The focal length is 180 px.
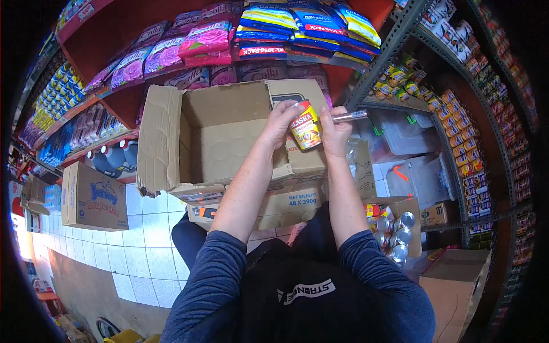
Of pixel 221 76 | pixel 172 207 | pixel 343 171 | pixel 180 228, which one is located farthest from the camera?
pixel 172 207

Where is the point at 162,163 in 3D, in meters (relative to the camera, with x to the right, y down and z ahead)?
(-0.251, -0.021, 0.326)

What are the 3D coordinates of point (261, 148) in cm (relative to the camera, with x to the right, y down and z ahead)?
(-3.1, -4.9, 35.0)

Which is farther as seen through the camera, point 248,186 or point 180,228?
point 180,228

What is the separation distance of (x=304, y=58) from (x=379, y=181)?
3.339ft

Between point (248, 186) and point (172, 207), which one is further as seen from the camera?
point (172, 207)

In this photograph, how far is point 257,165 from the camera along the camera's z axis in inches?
13.21

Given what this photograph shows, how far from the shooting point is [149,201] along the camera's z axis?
84.2 centimetres

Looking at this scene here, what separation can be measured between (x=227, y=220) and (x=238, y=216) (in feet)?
0.069

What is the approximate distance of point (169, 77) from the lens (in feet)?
2.171

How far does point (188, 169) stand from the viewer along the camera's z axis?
0.532 m

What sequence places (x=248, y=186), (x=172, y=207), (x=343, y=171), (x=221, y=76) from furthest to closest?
(x=172, y=207) → (x=221, y=76) → (x=343, y=171) → (x=248, y=186)

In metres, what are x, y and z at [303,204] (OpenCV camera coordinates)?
(0.090, 0.106, 0.582)

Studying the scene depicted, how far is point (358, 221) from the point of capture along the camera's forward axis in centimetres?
32.7

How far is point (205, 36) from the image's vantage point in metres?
0.278

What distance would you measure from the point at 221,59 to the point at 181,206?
85.1 centimetres

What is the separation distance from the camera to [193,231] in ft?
1.492

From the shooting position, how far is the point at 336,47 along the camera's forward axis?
1.089ft

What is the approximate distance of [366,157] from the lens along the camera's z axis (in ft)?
2.984

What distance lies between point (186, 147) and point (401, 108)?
3.046 ft

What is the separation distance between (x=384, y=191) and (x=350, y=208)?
972 millimetres

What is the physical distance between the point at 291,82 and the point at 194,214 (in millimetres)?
521
